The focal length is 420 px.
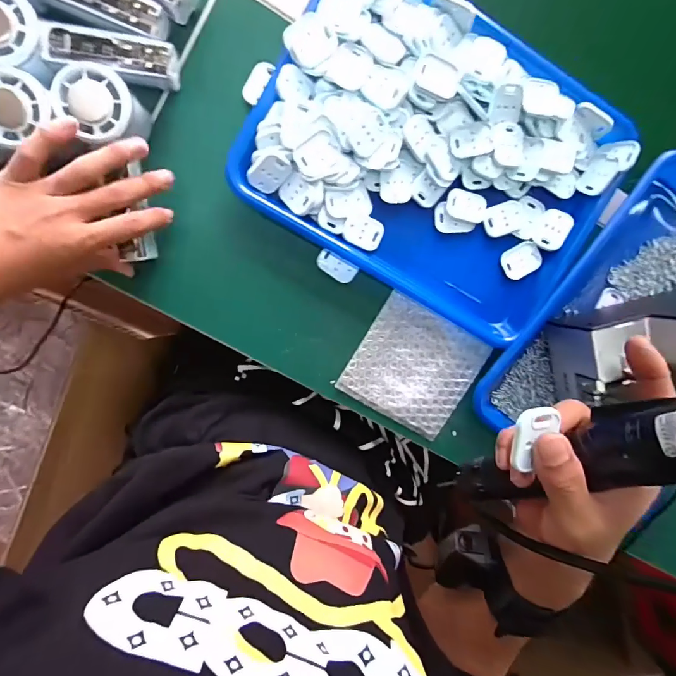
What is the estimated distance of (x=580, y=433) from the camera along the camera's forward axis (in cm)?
24.3

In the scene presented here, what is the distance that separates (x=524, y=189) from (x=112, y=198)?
14.68 inches

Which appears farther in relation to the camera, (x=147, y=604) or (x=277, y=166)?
(x=277, y=166)

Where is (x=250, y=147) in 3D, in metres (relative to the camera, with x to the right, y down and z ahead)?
(-0.077, -0.168, 0.374)

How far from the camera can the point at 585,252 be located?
0.400 metres

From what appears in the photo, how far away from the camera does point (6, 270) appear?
31.7 centimetres

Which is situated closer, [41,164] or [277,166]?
[41,164]

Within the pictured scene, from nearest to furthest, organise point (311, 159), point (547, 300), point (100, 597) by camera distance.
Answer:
point (100, 597) → point (311, 159) → point (547, 300)

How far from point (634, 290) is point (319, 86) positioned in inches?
14.90

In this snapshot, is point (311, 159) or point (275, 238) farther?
point (275, 238)

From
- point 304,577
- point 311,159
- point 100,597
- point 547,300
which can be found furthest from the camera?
point 547,300

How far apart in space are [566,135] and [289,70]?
10.36 inches

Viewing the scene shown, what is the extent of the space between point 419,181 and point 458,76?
9.3 centimetres

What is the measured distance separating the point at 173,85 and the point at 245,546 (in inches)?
15.45

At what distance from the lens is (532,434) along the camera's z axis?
0.236 metres

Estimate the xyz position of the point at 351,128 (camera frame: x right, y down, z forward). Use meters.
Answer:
(0.013, -0.185, 0.370)

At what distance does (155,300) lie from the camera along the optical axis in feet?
1.463

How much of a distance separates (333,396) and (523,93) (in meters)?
0.341

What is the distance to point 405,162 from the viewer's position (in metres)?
0.397

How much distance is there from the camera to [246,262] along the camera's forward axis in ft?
1.448

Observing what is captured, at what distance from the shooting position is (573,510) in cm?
23.3

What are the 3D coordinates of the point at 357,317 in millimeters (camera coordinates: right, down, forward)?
(21, -21, 431)

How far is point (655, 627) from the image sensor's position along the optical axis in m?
1.155
